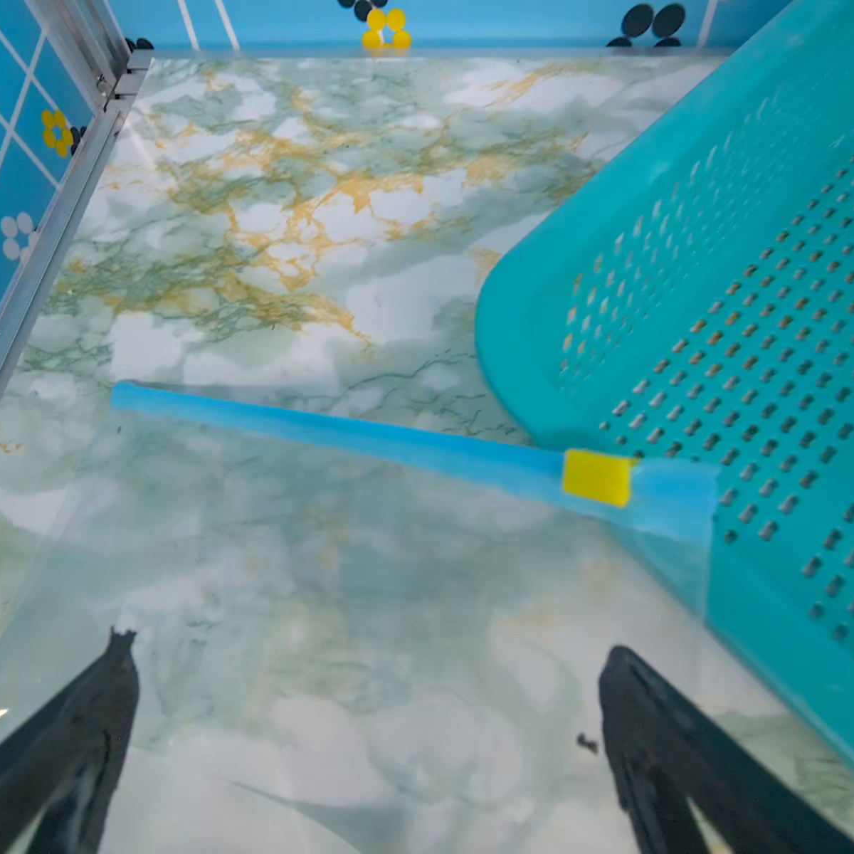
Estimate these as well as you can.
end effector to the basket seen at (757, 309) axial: 17.5 centimeters
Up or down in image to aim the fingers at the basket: up
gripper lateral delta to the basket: 20.3 centimeters to the right
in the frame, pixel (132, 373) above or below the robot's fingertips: above
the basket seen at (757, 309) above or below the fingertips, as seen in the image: above
